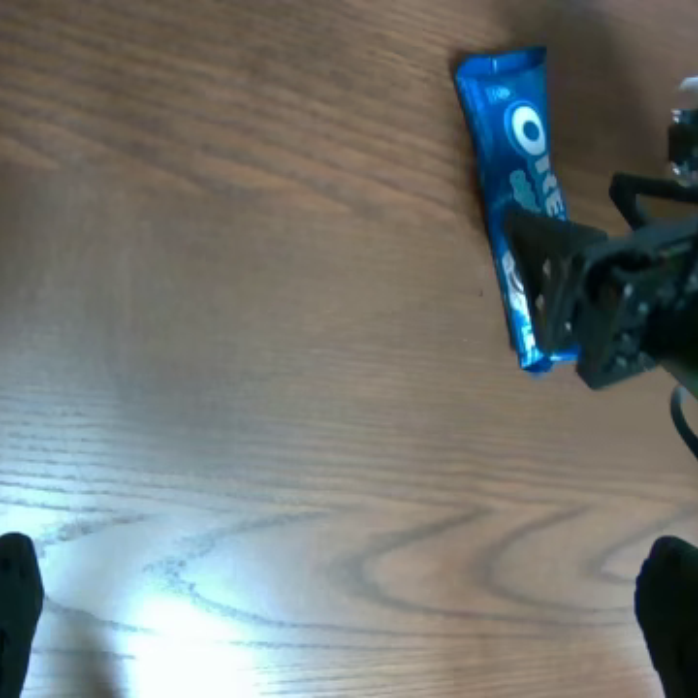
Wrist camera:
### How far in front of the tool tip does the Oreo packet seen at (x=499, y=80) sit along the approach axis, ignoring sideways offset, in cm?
34.0 cm

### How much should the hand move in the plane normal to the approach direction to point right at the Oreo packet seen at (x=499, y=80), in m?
0.099 m right, 0.052 m up

